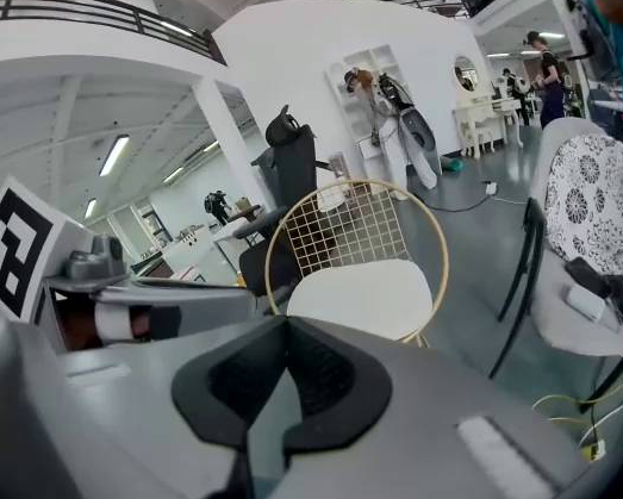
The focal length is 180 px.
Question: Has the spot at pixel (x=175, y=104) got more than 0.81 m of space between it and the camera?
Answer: yes

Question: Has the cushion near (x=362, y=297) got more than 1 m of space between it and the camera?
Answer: no

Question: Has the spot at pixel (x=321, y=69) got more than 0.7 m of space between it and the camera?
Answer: yes

